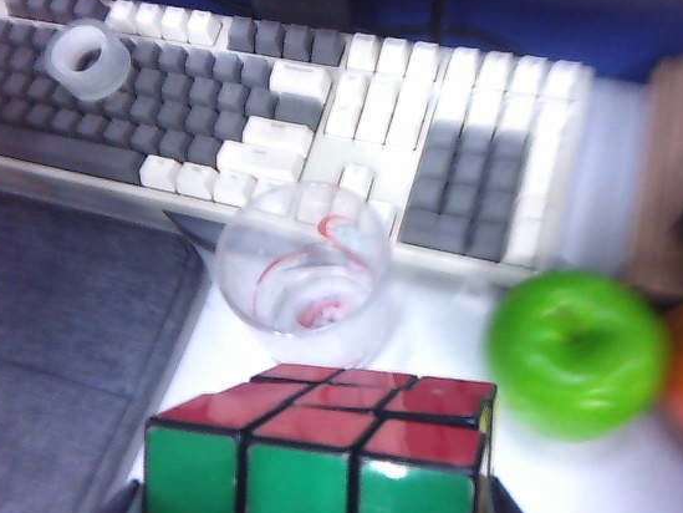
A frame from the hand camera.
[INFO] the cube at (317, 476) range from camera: 4 inches
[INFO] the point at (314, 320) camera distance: 12 inches
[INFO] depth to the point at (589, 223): 14 inches
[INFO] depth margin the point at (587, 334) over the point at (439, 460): 6 inches
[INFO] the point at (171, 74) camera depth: 14 inches
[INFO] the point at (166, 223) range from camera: 14 inches
